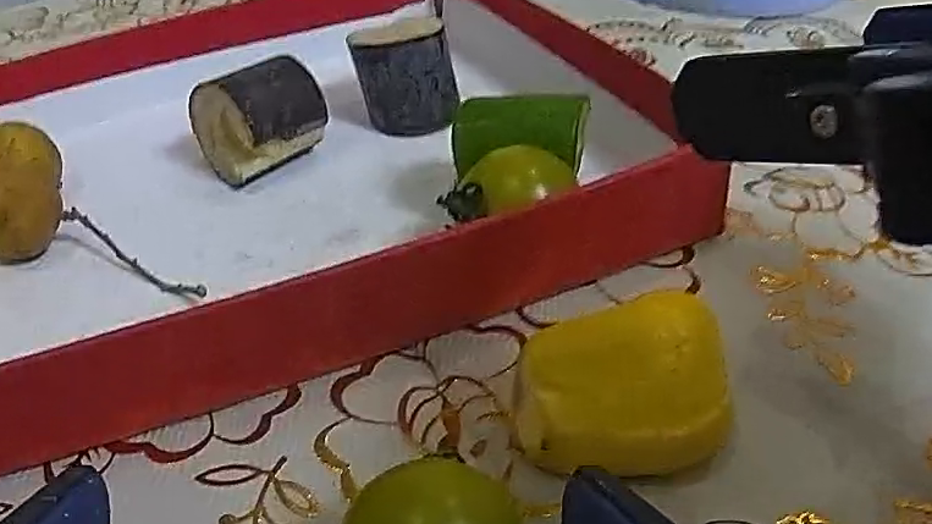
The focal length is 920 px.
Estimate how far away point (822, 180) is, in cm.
27.3
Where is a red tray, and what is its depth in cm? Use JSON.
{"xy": [125, 367], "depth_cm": 19.5}
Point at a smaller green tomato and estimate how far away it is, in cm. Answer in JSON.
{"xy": [518, 174], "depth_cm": 22.8}
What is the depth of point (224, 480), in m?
0.196
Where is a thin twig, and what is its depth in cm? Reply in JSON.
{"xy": [138, 268], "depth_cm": 26.3}
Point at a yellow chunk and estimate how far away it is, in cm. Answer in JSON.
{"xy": [621, 389], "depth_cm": 18.1}
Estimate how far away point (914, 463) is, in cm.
17.6
